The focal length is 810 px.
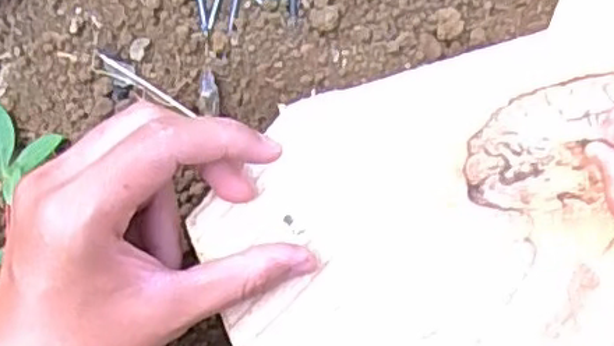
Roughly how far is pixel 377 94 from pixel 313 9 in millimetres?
78

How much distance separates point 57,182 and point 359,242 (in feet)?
0.416

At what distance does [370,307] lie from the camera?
0.346m

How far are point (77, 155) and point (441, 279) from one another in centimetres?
16.1

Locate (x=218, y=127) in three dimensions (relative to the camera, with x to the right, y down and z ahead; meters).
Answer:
(-0.033, -0.017, 0.297)

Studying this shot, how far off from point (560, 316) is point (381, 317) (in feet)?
0.269

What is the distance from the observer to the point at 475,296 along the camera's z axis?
13.85 inches

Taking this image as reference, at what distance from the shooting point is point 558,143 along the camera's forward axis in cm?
35.2

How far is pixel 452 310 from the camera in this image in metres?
0.351

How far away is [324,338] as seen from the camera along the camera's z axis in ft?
1.134

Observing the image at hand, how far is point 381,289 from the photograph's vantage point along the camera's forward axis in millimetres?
346

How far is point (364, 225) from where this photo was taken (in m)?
0.344

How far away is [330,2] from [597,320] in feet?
0.649

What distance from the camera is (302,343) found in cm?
34.4

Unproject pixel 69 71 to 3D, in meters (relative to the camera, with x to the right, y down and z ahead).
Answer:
(-0.115, -0.049, 0.392)

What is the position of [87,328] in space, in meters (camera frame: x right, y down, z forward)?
(-0.080, 0.057, 0.296)

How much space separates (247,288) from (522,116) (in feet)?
0.459

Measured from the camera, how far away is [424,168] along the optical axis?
345 mm
